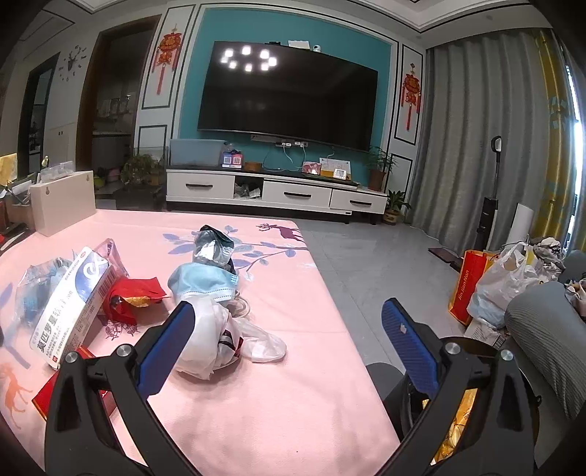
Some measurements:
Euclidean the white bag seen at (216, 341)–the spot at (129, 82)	300 centimetres
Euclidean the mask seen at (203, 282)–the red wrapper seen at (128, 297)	8 centimetres
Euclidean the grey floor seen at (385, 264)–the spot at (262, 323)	133 centimetres
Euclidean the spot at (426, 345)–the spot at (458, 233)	231 centimetres
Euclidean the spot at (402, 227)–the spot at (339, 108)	142 centimetres
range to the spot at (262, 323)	23 centimetres
